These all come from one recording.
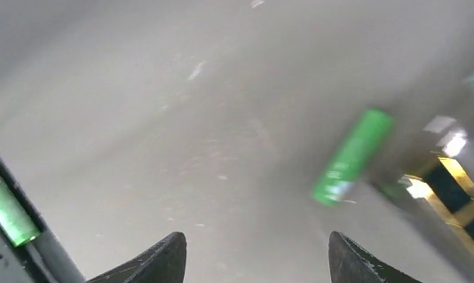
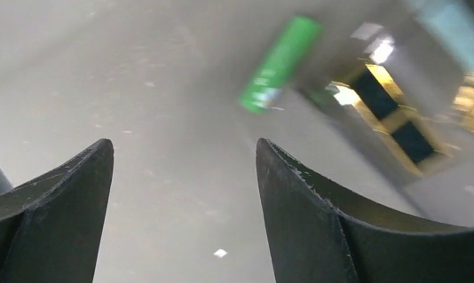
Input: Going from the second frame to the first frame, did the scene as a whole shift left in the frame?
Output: no
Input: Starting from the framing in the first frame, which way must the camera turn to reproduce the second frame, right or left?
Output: right
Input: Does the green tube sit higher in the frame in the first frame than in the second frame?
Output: no
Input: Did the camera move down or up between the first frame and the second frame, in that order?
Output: down
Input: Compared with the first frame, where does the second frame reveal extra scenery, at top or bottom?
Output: bottom
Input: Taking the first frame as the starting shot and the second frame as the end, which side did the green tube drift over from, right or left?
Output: right
